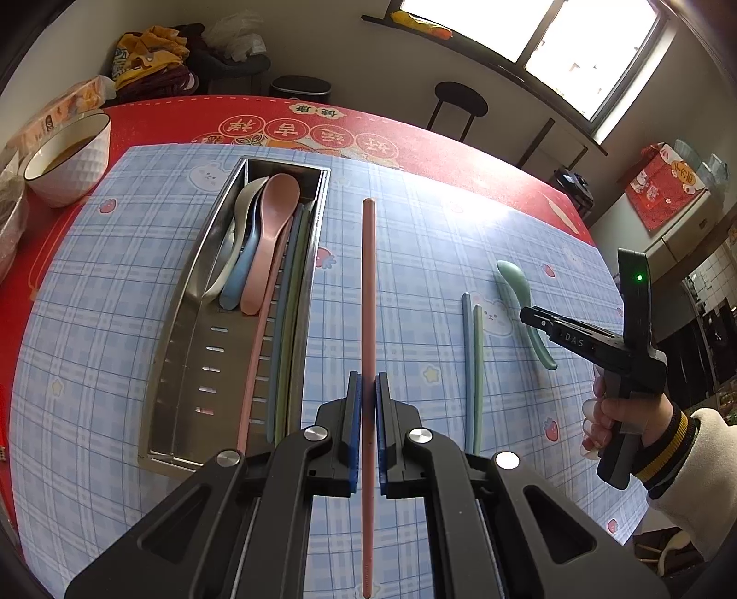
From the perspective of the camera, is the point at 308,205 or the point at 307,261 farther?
the point at 308,205

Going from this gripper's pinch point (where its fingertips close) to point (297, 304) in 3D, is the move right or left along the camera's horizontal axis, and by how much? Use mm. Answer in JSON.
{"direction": "left", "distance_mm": 47}

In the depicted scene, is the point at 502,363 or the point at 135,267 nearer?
the point at 135,267

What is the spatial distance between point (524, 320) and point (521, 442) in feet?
0.427

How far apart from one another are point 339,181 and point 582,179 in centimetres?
140.5

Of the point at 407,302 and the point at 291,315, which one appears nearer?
the point at 291,315

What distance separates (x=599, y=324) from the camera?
1.199ft

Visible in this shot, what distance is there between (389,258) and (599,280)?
49.3cm

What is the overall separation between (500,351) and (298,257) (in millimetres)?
219

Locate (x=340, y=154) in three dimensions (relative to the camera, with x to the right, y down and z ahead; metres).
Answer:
(-0.037, -0.214, 0.357)

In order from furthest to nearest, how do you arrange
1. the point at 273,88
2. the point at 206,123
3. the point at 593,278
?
1. the point at 273,88
2. the point at 593,278
3. the point at 206,123

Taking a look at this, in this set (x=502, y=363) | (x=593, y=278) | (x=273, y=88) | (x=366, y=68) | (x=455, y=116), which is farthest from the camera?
(x=455, y=116)

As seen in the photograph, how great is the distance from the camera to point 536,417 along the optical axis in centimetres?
24.1

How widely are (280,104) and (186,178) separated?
26.6 centimetres

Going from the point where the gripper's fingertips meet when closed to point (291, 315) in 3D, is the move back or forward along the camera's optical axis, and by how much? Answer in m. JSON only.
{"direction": "forward", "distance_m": 0.083}

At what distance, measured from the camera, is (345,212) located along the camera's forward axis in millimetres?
299

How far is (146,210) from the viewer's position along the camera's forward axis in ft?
0.733

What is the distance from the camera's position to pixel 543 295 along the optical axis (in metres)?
0.341

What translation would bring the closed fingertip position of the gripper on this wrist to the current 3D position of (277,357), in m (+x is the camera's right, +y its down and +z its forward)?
(-0.065, 0.003, 0.069)

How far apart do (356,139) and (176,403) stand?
1.388ft

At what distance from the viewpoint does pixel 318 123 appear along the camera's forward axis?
0.394 m

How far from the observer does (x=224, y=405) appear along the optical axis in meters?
0.171

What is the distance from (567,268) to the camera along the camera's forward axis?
0.407 meters

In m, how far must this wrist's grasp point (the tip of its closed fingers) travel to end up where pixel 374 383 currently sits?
0.015

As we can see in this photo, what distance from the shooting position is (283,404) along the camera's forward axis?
0.180 m

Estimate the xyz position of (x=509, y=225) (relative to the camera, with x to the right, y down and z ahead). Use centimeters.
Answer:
(22.9, -12.9, 40.0)

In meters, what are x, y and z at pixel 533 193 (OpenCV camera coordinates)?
(0.377, -0.255, 0.522)
